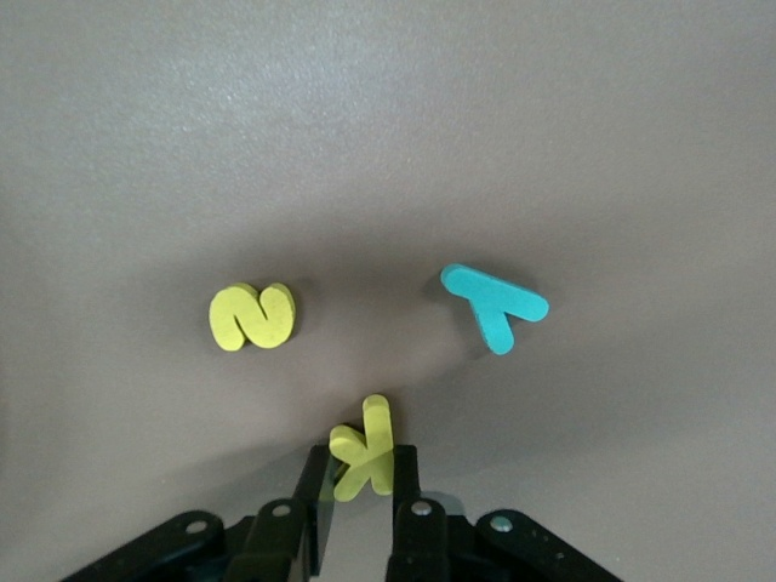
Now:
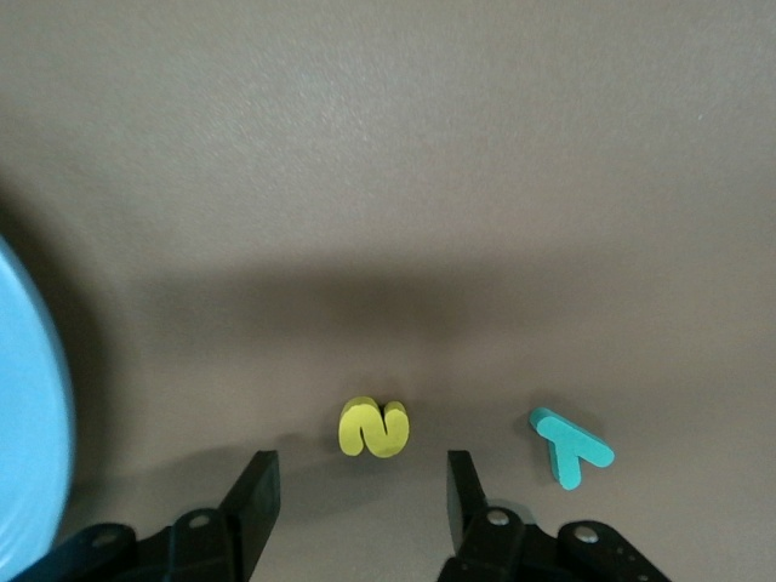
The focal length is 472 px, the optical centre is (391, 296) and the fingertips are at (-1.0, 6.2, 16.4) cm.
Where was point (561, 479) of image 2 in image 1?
[491, 343]
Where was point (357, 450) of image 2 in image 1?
[237, 344]
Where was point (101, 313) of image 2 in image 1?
out of view
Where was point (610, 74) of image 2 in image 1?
out of view
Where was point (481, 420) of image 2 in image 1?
[383, 288]
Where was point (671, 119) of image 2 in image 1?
out of view
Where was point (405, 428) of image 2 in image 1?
[287, 308]
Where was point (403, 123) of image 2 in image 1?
out of view
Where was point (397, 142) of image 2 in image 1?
out of view
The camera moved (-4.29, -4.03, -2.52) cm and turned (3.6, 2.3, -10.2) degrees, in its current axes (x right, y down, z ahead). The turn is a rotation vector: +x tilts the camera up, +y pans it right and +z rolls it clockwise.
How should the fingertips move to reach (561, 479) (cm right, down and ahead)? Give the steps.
In image 1: (491, 343)
Lens distortion: small
With the camera's turn undone = (491, 343) rotated by (-3.6, -2.3, 10.2) degrees = (460, 388)
Parallax in x = 460 − 561 = -101 px
Pixels from centre = 460 − 391 = 69 px
Depth = (focal length × move right − pixels from centre × move ahead) ÷ parallax = (472 × (-4.29) − 69 × (-2.52)) ÷ (-101) = (-2024.88 − (-173.88)) ÷ (-101) = -1851 ÷ (-101) = 18.3 cm
Right of the camera ≈ 6.7 cm
Down from the camera ≈ 7.2 cm
Offset = (right, down, depth) − fingertips = (6.7, 7.2, 18.3) − (-1.0, 6.2, 16.4) = (7.7, 1.0, 1.9) cm
If I closed now, would that point be between the fingertips? no
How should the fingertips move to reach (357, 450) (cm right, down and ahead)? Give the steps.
In image 1: (237, 344)
Lens distortion: small
With the camera's turn undone = (237, 344) rotated by (-3.6, -2.3, 10.2) degrees = (206, 345)
Parallax in x = 206 − 357 = -151 px
Pixels from centre = 206 − 391 = -185 px
Depth = (focal length × move right − pixels from centre × move ahead) ÷ parallax = (472 × (-4.29) − (-185) × (-2.52)) ÷ (-151) = (-2024.88 − 466.2) ÷ (-151) = -2491.08 ÷ (-151) = 16.5 cm
Right of the camera = (x − centre x) × depth ÷ focal length = (357 − 391) × 16.5 ÷ 472 = -1.2 cm
Down from the camera = (y − centre y) × depth ÷ focal length = (450 − 296) × 16.5 ÷ 472 = 5.4 cm
Offset = (right, down, depth) − fingertips = (-1.2, 5.4, 16.5) − (-1.0, 6.2, 16.4) = (-0.2, -0.8, 0.1) cm
If I closed now, would that point be between the fingertips? yes
